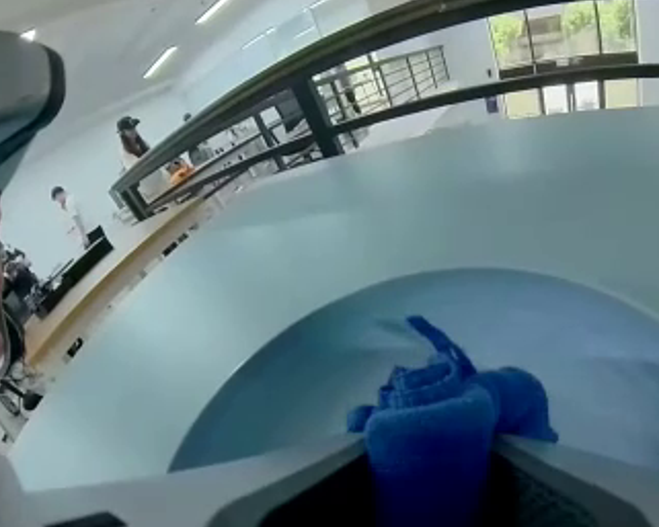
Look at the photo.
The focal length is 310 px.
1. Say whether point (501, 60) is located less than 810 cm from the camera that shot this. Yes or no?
yes
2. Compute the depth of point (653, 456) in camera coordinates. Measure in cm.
around 5.8 cm
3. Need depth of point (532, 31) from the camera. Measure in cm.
around 418.6 cm
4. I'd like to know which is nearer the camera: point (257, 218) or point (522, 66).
point (257, 218)
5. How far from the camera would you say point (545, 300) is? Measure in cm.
around 12.2 cm
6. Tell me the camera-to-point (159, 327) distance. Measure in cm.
around 38.2 cm
